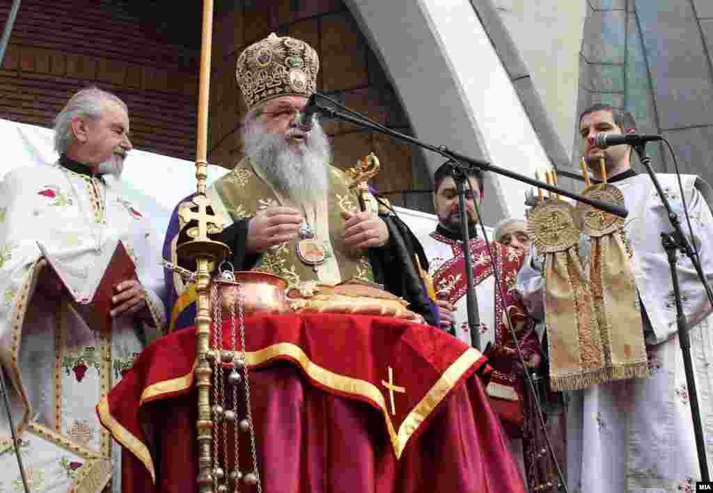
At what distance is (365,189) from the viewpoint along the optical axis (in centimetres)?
465

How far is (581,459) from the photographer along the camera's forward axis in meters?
4.95

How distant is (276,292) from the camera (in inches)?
148

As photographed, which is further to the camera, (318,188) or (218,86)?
(218,86)

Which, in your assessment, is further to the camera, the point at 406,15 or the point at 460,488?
the point at 406,15

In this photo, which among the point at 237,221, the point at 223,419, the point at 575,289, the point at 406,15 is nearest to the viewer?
the point at 223,419

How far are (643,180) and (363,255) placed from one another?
1.52 meters

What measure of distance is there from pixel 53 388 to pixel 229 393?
1.19m

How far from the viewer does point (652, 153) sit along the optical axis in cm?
859

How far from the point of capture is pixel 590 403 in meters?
4.93

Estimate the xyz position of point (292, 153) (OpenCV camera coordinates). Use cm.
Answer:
(-24, -35, 468)

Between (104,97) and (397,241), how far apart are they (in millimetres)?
1563

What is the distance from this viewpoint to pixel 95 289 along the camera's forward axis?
174 inches

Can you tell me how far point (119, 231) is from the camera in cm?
484

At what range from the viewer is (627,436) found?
4859mm

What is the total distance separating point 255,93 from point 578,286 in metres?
1.52

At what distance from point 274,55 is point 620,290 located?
167 centimetres

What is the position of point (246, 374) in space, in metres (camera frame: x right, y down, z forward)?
(-0.31, 0.36, 3.47)

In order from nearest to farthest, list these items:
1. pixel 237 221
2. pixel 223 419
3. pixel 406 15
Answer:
pixel 223 419, pixel 237 221, pixel 406 15

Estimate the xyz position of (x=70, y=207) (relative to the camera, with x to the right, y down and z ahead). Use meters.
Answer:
(-1.10, -0.15, 4.77)

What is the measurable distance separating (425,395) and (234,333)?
0.58 meters

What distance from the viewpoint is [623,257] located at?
499 centimetres

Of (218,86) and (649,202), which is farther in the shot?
(218,86)
